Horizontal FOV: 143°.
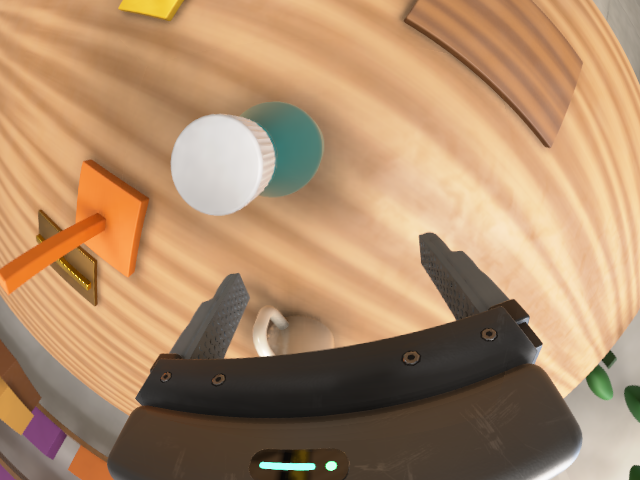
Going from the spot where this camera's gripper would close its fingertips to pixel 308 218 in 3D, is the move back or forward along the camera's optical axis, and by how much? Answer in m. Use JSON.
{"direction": "forward", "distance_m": 0.061}

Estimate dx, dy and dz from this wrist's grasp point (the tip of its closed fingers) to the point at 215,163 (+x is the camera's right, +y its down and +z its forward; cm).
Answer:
(-3.3, -3.7, -9.1)

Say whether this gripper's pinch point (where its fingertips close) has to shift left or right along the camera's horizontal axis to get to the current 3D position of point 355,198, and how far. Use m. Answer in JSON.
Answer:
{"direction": "right", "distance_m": 0.023}

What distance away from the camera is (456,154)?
186 mm

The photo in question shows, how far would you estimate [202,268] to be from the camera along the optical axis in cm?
23.6

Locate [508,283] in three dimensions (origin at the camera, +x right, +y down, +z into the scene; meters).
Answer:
(0.214, 0.049, 0.233)

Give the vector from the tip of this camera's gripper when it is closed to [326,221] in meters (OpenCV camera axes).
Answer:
(0.000, -0.033, 0.062)

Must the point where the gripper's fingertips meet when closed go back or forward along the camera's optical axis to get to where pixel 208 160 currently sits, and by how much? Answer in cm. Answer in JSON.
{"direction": "back", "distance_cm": 9.1}

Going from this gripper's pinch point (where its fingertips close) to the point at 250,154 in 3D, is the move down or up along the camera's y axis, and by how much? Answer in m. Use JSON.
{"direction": "up", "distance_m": 0.039}

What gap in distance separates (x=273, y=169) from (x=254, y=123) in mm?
16

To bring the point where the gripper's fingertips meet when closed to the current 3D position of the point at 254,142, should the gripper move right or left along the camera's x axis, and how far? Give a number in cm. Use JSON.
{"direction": "left", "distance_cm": 2.2}

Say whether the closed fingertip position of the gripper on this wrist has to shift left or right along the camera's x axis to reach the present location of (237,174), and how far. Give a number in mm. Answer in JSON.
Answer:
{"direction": "left", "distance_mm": 27}

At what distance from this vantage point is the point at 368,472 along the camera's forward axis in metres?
0.030

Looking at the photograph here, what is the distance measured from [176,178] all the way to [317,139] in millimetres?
79

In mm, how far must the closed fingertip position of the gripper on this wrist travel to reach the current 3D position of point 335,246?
72

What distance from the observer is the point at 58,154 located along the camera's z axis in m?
0.187

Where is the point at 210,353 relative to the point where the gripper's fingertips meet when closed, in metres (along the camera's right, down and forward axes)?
(-0.056, 0.034, -0.050)

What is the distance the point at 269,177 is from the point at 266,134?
0.013m

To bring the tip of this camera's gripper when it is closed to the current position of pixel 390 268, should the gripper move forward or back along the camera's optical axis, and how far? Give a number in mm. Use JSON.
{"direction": "forward", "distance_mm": 77}

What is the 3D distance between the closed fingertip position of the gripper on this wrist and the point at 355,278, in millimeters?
89
